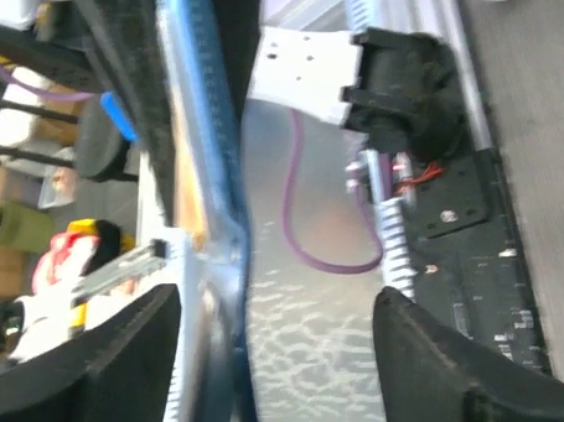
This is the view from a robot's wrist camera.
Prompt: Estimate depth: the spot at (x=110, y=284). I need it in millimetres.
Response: 883 mm

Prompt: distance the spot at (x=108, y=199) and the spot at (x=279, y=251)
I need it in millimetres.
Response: 2264 mm

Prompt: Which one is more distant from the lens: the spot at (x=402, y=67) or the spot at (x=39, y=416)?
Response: the spot at (x=402, y=67)

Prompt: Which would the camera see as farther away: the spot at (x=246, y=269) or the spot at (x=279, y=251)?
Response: the spot at (x=279, y=251)

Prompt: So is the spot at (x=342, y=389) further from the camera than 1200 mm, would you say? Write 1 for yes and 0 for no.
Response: 0

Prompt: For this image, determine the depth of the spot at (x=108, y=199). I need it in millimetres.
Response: 2732 mm

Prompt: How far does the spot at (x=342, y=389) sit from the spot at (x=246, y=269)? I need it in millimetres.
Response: 452 mm

